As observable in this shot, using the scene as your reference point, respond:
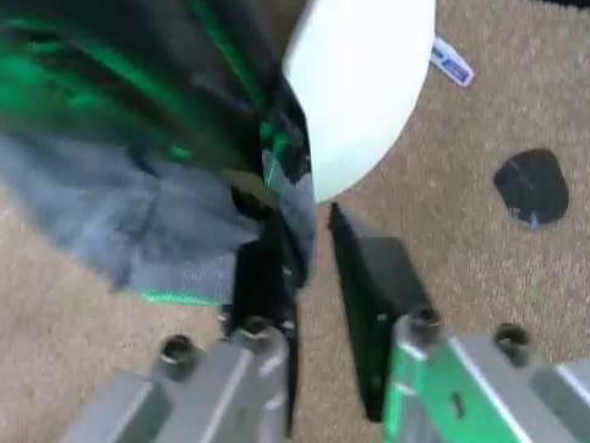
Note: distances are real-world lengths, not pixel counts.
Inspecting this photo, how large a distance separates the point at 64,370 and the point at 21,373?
5.7 centimetres

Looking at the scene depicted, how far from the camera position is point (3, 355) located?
17.34 inches

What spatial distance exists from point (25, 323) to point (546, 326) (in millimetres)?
552

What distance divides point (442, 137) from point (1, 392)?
538 mm

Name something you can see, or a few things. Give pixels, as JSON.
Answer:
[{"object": "trash bin", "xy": [364, 49]}]

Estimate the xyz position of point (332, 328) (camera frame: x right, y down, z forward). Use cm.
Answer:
(3.5, 7.8, 38.6)

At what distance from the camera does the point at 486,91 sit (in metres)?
0.45

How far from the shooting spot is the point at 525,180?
1.344 ft

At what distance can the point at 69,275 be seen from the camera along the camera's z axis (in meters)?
0.46

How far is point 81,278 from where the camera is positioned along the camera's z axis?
1.504 ft

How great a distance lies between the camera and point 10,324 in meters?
0.45

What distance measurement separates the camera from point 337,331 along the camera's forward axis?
1.262 ft

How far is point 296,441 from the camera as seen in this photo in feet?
1.15

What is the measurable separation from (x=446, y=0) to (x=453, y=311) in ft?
0.97

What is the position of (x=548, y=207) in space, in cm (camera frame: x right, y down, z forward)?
(24.3, -1.0, 39.6)
